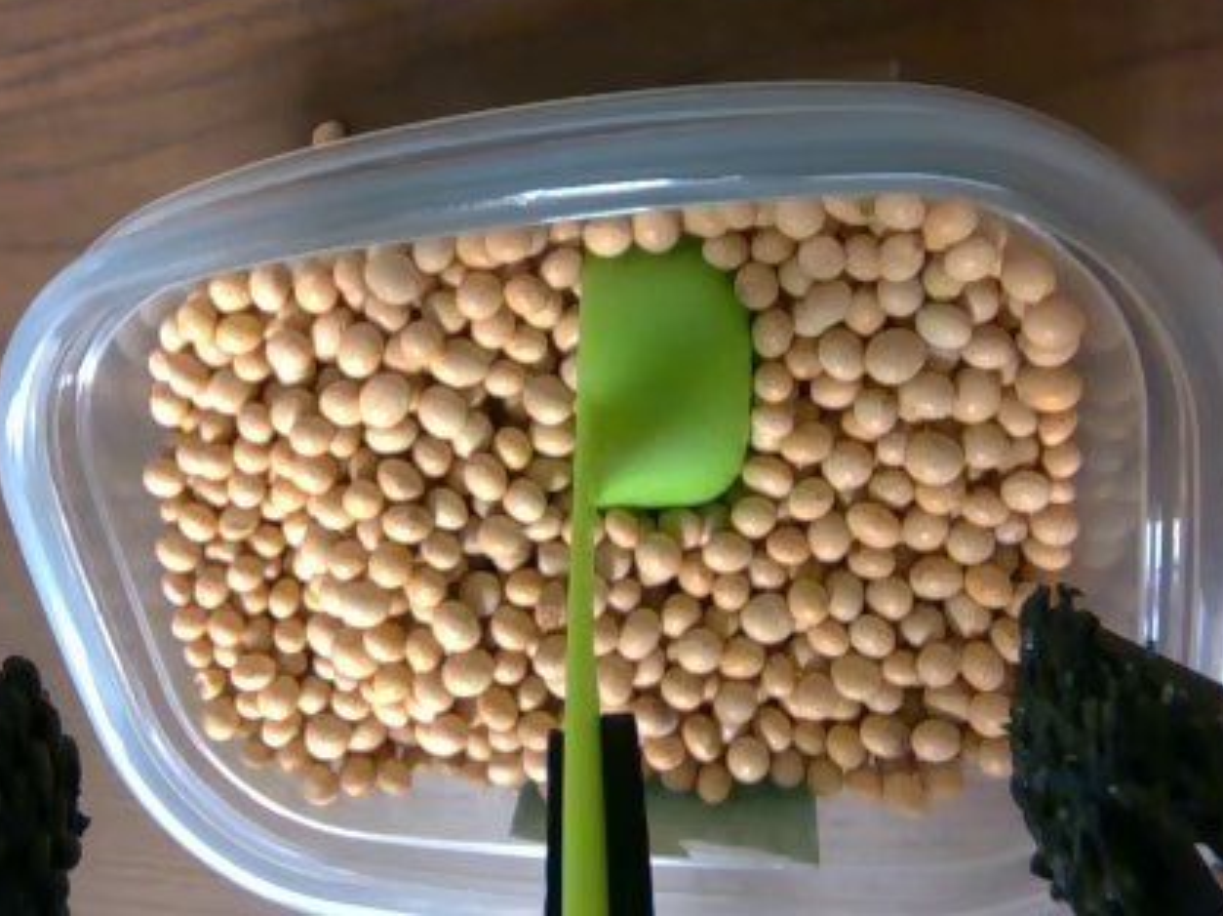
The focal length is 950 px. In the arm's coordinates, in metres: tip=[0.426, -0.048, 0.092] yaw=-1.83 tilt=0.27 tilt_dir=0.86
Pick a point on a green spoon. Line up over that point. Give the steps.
Green spoon: at (662, 434)
Going straight down, the gripper lands at: (591, 516)
Offset right in the picture ~ 0.010 m
Offset up in the picture ~ 0.015 m
Picture right, in the arm's axes = (cos(yaw), sin(yaw)) = (cos(-1.83), sin(-1.83)) = (-0.256, -0.967)
Picture up, in the arm's axes = (-sin(yaw), cos(yaw)) = (0.967, -0.256)
Move = offset right * picture right + offset up * picture up = 0.010 * (-0.256, -0.967) + 0.015 * (0.967, -0.256) = (0.012, -0.014) m
New position = tip + move = (0.426, -0.048) + (0.012, -0.014) = (0.438, -0.062) m
Length of the move = sqrt(0.012**2 + (-0.014)**2) = 0.018 m
Lined up to begin with (within 0.02 m)? 0.018 < 0.02, so yes
